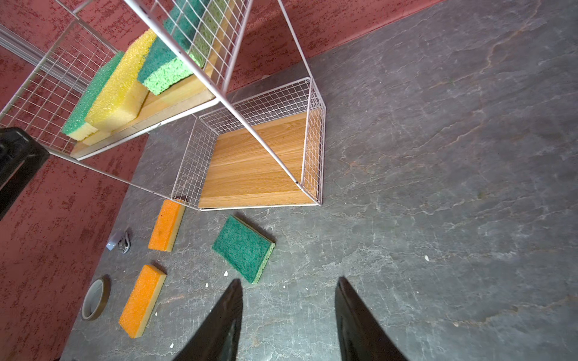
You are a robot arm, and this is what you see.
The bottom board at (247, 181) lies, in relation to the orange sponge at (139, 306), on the right side of it in the image.
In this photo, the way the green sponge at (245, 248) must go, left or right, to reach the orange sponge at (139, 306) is left.
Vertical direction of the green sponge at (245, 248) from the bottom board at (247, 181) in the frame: down
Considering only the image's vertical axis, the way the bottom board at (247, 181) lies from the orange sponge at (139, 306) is up.
